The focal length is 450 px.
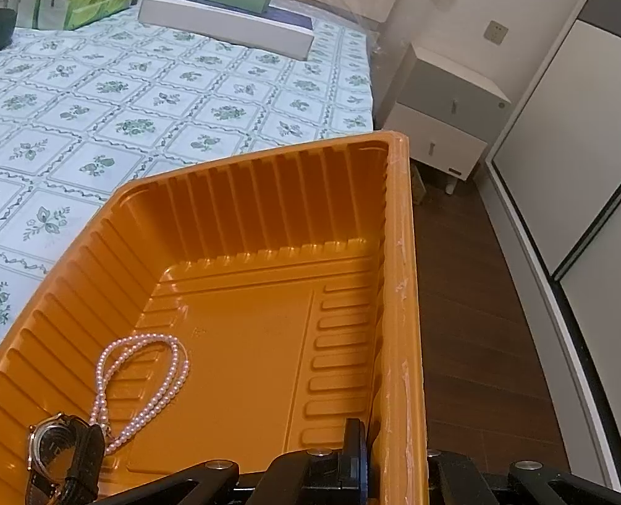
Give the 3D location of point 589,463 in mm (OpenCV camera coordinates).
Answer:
(674, 500, 890)

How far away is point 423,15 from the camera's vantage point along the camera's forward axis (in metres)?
1.67

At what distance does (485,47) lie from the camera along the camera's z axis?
1.75 m

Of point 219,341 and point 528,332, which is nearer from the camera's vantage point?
point 219,341

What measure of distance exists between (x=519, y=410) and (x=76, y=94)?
1.17m

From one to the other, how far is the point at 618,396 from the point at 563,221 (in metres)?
0.63

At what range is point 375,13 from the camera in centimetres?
163.6

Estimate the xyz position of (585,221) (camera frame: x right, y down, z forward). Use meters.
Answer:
(0.824, -0.118, 1.229)

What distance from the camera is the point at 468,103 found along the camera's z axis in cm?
159.4

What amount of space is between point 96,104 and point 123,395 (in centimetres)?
41.4

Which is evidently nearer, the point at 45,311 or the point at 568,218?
the point at 45,311

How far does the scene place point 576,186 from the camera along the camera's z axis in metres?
1.32

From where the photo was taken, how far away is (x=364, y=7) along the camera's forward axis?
1.62 m

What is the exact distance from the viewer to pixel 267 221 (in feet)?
1.02

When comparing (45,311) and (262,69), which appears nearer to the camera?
(45,311)

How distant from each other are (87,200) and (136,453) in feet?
0.81

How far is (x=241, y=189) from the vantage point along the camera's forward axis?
0.30m

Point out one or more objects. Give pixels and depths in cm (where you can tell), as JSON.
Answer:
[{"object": "leather-strap watch", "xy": [62, 461]}, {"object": "pearl string", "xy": [143, 381]}, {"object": "orange tray", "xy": [272, 215], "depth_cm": 30.8}, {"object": "nightstand", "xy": [446, 116], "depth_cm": 162.9}]
